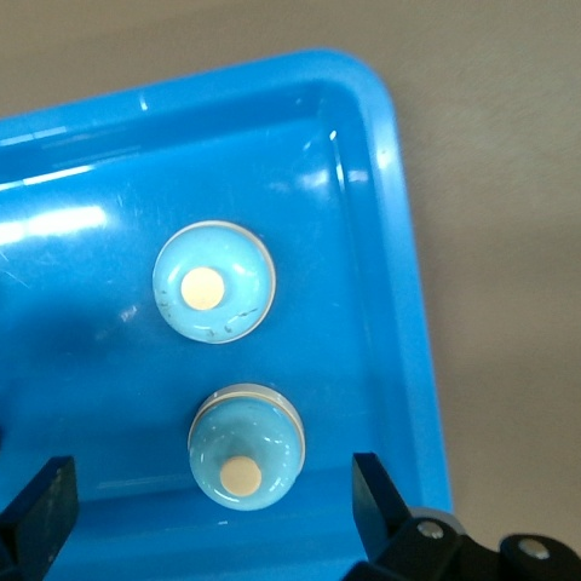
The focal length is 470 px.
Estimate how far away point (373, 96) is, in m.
0.21
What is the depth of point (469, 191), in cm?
24.2
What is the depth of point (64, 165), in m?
0.25
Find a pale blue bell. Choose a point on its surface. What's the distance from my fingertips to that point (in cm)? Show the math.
Where the fingertips would meet: at (214, 463), depth: about 16.4 cm
Pale blue bell: at (245, 447), depth: about 22.7 cm
Ahead = object depth - fingertip depth = 22.7 - 16.4 = 6.3 cm
Right of the fingertips: about 1.1 cm
Down from the fingertips: about 1.5 cm
Straight-line distance = sqrt(ahead^2 + right^2 + down^2) = sqrt(6.3^2 + 1.1^2 + 1.5^2) = 6.6 cm
